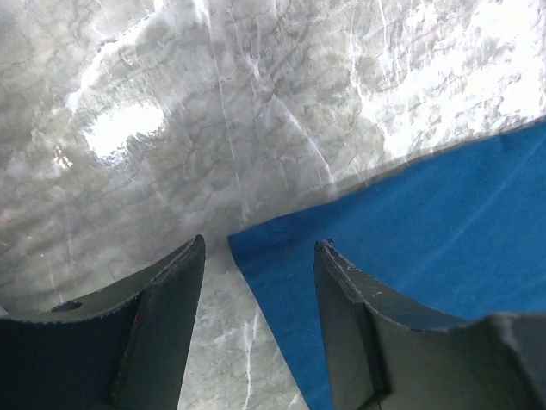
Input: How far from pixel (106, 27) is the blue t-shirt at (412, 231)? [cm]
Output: 17.4 cm
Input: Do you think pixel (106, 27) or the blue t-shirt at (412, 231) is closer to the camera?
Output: pixel (106, 27)
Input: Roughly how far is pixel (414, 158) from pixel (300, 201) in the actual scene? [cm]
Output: 6.5 cm
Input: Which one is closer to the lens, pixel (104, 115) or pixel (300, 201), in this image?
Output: pixel (104, 115)
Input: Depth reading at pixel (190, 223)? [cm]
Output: 15.8 cm
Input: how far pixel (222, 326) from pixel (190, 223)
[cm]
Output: 6.0 cm
